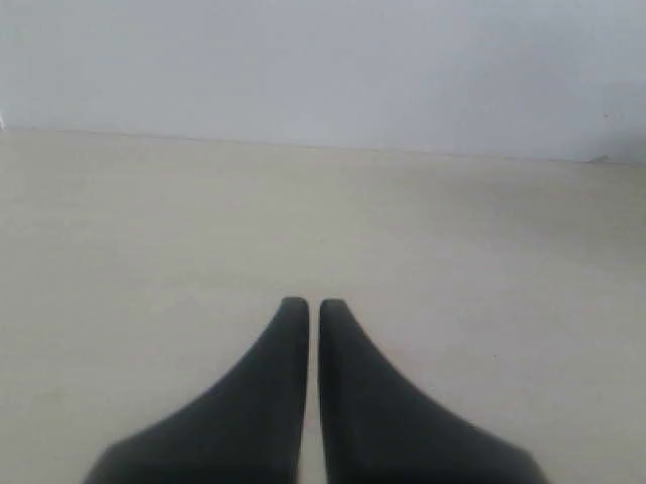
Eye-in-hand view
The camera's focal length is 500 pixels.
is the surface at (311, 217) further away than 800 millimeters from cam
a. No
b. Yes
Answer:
a
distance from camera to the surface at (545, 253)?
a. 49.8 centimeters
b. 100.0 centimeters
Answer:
a
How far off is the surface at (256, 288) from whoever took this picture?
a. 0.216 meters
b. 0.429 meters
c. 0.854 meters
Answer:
b
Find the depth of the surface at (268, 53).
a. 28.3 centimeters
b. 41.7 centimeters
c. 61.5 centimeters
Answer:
c
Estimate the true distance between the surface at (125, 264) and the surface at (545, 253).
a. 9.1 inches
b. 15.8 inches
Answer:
b
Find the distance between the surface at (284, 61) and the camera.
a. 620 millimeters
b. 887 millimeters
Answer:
a
